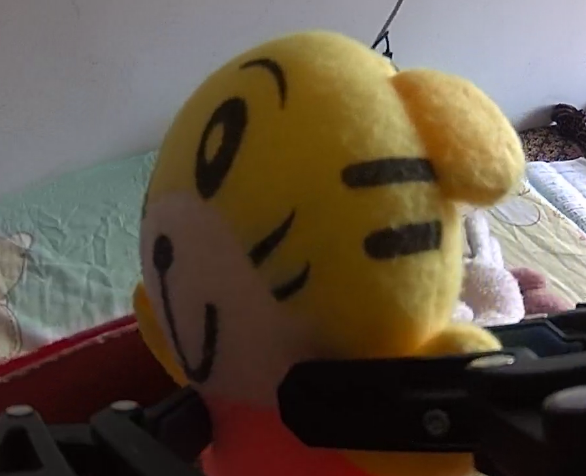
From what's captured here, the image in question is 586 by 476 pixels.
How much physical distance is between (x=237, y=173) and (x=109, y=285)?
404 mm

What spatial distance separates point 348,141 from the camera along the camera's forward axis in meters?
0.092

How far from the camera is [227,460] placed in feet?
0.365

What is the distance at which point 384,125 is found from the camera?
0.305 feet

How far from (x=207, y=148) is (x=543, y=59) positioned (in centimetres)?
96.6

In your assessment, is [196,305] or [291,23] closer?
[196,305]

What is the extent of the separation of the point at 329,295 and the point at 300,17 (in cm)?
61.1

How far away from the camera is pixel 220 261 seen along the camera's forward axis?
0.103m

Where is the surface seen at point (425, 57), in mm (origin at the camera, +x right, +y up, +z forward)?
(211, 303, 747)

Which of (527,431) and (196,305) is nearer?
(527,431)

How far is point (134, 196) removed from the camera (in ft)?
1.870

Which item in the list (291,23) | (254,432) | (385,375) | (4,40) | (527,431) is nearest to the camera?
(527,431)

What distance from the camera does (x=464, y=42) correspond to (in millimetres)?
754

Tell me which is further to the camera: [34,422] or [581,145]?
[581,145]

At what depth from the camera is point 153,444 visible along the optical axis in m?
0.084

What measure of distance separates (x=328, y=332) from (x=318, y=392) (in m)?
0.012

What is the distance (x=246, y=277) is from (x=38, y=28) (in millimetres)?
552

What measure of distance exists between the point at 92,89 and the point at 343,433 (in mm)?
590

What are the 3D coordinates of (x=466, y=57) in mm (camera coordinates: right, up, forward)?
(293, 324, 774)

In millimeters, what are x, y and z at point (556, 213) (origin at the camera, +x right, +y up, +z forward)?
(318, 32, 528)

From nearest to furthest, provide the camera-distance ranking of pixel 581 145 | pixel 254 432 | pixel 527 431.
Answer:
1. pixel 527 431
2. pixel 254 432
3. pixel 581 145

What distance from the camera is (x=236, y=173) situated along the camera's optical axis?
99 mm

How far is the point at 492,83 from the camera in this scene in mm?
836
